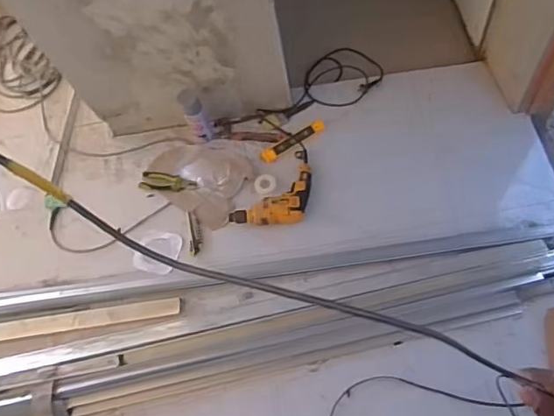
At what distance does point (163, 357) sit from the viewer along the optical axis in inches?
57.11

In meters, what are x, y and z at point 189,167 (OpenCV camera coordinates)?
(-0.281, -0.132, 1.713)

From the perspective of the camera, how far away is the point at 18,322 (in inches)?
59.97

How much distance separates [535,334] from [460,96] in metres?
0.787

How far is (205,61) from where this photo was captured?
1.538 m

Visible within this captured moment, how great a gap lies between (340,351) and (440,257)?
0.385 metres

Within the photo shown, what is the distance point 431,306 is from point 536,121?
0.706m

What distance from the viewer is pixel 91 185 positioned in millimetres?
1744

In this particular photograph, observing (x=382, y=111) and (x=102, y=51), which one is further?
(x=382, y=111)

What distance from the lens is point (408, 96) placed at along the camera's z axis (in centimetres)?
169.6

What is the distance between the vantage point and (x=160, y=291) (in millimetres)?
1508

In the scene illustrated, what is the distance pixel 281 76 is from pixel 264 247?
53.8 centimetres

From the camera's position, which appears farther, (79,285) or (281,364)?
(79,285)

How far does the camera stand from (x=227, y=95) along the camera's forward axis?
1.708 metres

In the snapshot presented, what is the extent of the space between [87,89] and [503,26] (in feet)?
4.248

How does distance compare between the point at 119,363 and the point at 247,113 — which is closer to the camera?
the point at 119,363

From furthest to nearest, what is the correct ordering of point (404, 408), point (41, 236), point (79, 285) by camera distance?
point (41, 236) → point (79, 285) → point (404, 408)

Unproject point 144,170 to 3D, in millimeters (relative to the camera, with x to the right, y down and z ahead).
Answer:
(-427, -123, 1737)

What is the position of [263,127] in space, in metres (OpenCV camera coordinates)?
(-0.040, -0.269, 1.723)

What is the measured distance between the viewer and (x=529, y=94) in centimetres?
153.3

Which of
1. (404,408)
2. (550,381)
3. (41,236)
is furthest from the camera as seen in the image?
(41,236)

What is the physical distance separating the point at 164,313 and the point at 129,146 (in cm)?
60.0

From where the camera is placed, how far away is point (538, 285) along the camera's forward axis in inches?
53.34
